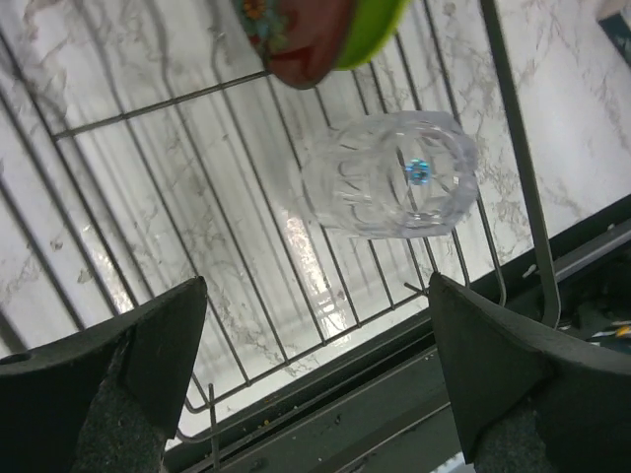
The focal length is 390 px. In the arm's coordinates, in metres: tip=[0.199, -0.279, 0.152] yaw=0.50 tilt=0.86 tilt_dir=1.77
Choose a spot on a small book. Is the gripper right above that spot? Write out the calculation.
Small book: at (614, 17)
Spot straight below the gripper: (255, 251)
Gap right in the image ≈ 0.331 m
Gap up in the image ≈ 0.207 m
Image right, in the arm's axes = (cos(yaw), sin(yaw)) = (cos(0.50), sin(0.50)) = (0.878, 0.479)
Image up, in the arm's axes = (-sin(yaw), cos(yaw)) = (-0.479, 0.878)
Move = gap right · image right + gap up · image up = 0.331 · (0.878, 0.479) + 0.207 · (-0.479, 0.878) = (0.191, 0.340) m
Target = tip + move = (0.199, -0.279) + (0.191, 0.340) = (0.390, 0.061) m
Length of the move = √(0.191² + 0.340²) = 0.390 m
Lined up (within 0.02 m)? 0.390 ≥ 0.02, so no
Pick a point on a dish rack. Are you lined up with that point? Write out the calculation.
Dish rack: at (64, 138)
Spot straight below the gripper: (255, 251)
Gap right in the image ≈ -0.117 m
Gap up in the image ≈ 0.075 m
Image right, in the arm's axes = (cos(yaw), sin(yaw)) = (cos(0.50), sin(0.50)) = (0.878, 0.479)
Image up, in the arm's axes = (-sin(yaw), cos(yaw)) = (-0.479, 0.878)
Move = gap right · image right + gap up · image up = -0.117 · (0.878, 0.479) + 0.075 · (-0.479, 0.878) = (-0.139, 0.010) m
Target = tip + move = (0.199, -0.279) + (-0.139, 0.010) = (0.060, -0.269) m
Length of the move = √((-0.139)² + 0.010²) = 0.139 m
Lined up (within 0.02 m)? 0.139 ≥ 0.02, so no
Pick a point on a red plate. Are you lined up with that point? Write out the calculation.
Red plate: at (297, 36)
Spot straight below the gripper: (255, 251)
Gap right in the image ≈ 0.012 m
Gap up in the image ≈ 0.124 m
Image right, in the arm's axes = (cos(yaw), sin(yaw)) = (cos(0.50), sin(0.50)) = (0.878, 0.479)
Image up, in the arm's axes = (-sin(yaw), cos(yaw)) = (-0.479, 0.878)
Move = gap right · image right + gap up · image up = 0.012 · (0.878, 0.479) + 0.124 · (-0.479, 0.878) = (-0.049, 0.115) m
Target = tip + move = (0.199, -0.279) + (-0.049, 0.115) = (0.150, -0.164) m
Length of the move = √((-0.049)² + 0.115²) = 0.125 m
Lined up (within 0.02 m)? 0.125 ≥ 0.02, so no
